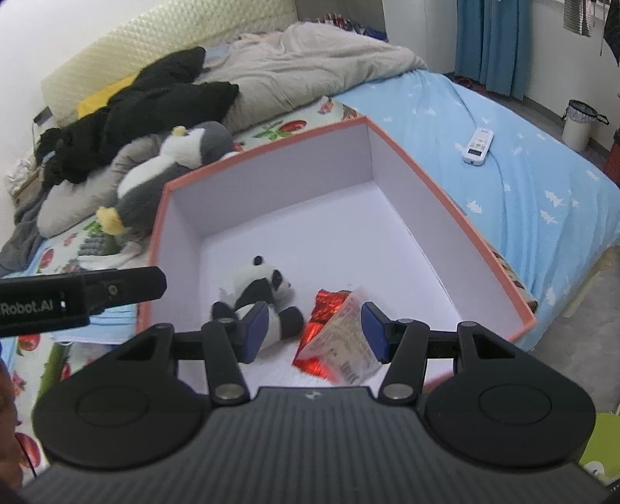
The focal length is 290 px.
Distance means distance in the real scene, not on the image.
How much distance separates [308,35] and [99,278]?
1239 millimetres

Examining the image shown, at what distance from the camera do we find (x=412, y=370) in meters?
0.064

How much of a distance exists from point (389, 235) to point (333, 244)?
7.8 cm

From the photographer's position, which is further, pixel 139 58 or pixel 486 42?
pixel 486 42

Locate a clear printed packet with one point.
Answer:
[343, 337]

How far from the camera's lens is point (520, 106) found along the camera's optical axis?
1.597m

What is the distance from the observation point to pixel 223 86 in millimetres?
587

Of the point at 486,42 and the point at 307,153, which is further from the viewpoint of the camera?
the point at 486,42

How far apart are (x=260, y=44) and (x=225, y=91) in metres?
0.582

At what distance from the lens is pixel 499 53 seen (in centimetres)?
144.0

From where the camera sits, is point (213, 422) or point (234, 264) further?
point (234, 264)

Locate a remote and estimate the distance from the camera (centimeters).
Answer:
[478,146], 46.3 centimeters

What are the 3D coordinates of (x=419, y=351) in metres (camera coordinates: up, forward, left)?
(-0.032, 0.073, -0.030)

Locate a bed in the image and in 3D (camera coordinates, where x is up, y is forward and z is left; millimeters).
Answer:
[523, 186], at (87, 383, -349)

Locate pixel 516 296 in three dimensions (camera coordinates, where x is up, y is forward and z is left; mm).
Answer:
(-43, 173, -149)

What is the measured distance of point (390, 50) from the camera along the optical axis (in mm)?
834

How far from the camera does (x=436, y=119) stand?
563 millimetres

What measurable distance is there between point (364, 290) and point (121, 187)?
0.487m

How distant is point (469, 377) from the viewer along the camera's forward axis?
55 mm

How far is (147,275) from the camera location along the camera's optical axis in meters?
0.142
